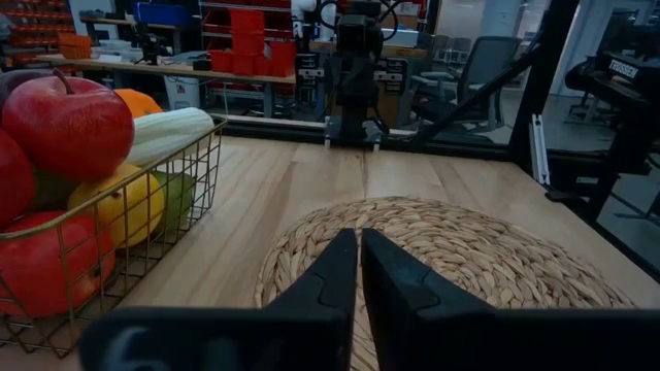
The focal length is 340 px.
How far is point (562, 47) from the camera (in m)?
0.624
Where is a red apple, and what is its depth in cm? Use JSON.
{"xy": [67, 119], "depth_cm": 23.0}
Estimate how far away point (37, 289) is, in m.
0.213
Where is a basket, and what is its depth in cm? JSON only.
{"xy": [28, 333], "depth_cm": 25.5}
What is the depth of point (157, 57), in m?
2.310
